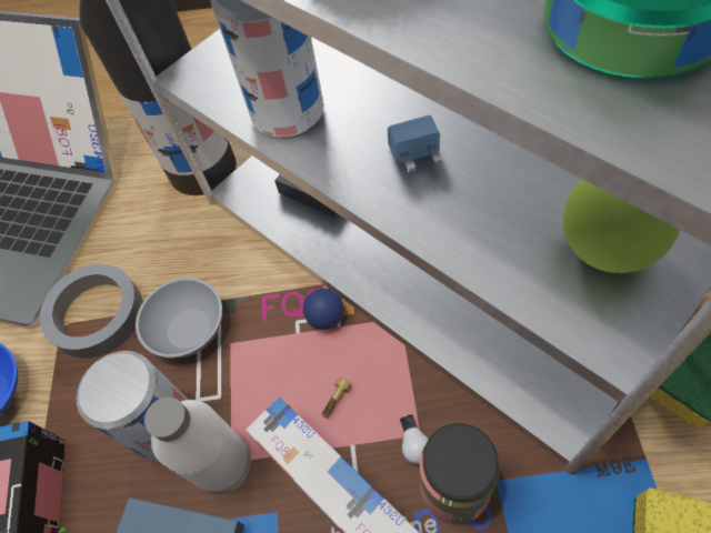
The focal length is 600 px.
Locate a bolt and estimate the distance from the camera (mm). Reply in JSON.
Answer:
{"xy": [337, 395], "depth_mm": 582}

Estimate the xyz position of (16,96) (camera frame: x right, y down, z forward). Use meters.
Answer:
(-0.409, -0.205, 0.726)

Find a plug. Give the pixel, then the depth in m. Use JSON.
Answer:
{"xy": [414, 141], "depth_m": 0.470}

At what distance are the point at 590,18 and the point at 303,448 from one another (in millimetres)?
399

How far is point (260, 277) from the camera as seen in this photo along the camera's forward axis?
0.675 metres

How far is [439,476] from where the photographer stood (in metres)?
0.442

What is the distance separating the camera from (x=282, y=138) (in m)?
0.517

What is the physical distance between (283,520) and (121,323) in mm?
264

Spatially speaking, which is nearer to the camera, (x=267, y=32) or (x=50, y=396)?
(x=267, y=32)

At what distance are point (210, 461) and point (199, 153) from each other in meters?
0.358

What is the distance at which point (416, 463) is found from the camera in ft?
1.772

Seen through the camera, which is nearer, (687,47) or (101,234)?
(687,47)

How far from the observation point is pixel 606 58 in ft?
0.875

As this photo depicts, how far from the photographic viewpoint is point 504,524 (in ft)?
1.704

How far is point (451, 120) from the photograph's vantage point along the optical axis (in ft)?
1.666

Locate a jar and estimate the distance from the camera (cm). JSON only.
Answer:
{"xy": [458, 472], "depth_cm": 44.2}

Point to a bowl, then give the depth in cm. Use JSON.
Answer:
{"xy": [179, 318], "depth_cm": 65.2}

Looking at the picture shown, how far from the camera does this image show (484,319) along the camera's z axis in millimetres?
602

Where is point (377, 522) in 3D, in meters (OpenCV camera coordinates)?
(0.017, 0.205, 0.484)

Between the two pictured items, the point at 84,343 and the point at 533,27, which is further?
the point at 84,343

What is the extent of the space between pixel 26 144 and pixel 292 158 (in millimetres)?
452
